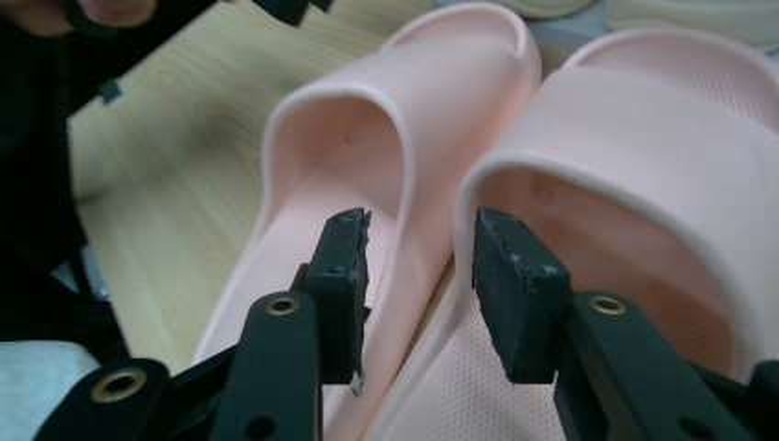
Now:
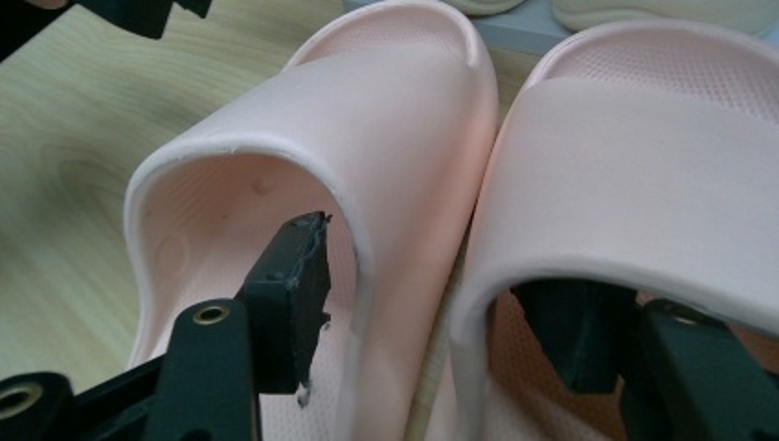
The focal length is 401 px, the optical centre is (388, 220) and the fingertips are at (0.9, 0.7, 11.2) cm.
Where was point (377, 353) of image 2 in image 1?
[411, 248]
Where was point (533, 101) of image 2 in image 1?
[558, 81]
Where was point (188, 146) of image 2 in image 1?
[313, 89]
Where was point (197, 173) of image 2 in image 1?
[314, 114]
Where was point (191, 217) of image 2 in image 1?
[303, 148]
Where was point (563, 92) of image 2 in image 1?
[584, 77]
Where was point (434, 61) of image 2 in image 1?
[488, 51]
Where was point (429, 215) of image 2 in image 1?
[461, 159]
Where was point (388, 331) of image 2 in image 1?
[422, 232]
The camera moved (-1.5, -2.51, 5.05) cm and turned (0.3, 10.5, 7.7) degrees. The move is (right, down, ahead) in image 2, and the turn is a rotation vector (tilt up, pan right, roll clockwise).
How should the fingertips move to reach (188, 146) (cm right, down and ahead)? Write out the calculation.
Same point in image 1: (313, 89)
Lens distortion: small
With the camera's turn undone = (313, 89) rotated by (-0.3, -10.5, -7.7) degrees = (216, 101)
Shift in y = 101 − 146 = -45 px
Pixels from centre = 101 − 220 = -119 px
Depth = (focal length × move down − pixels from centre × move ahead) ÷ shift = (401 × (-2.51) − (-119) × 5.05) ÷ (-45) = (-1006.51 − (-600.95)) ÷ (-45) = -405.56 ÷ (-45) = 9.0 cm
Right of the camera = (x − centre x) × depth ÷ focal length = (188 − 388) × 9.0 ÷ 401 = -4.5 cm
Down from the camera = (y − centre y) × depth ÷ focal length = (146 − 220) × 9.0 ÷ 401 = -1.7 cm
Offset = (right, down, depth) − fingertips = (-4.5, -1.7, 9.0) − (0.9, 0.7, 11.2) = (-5.4, -2.4, -2.2) cm
Is that point where the fingertips would close? no
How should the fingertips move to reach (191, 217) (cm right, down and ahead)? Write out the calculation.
Same point in image 1: (303, 148)
Lens distortion: small
With the camera's turn undone = (303, 148) rotated by (-0.3, -10.5, -7.7) degrees = (213, 164)
Shift in y = 164 − 217 = -53 px
Pixels from centre = 164 − 220 = -56 px
Depth = (focal length × move down − pixels from centre × move ahead) ÷ shift = (401 × (-2.51) − (-56) × 5.05) ÷ (-53) = (-1006.51 − (-282.8)) ÷ (-53) = -723.71 ÷ (-53) = 13.7 cm
Right of the camera = (x − centre x) × depth ÷ focal length = (191 − 388) × 13.7 ÷ 401 = -6.7 cm
Down from the camera = (y − centre y) × depth ÷ focal length = (217 − 220) × 13.7 ÷ 401 = -0.1 cm
Offset = (right, down, depth) − fingertips = (-6.7, -0.1, 13.7) − (0.9, 0.7, 11.2) = (-7.6, -0.8, 2.5) cm
Is that point where the fingertips would close? no
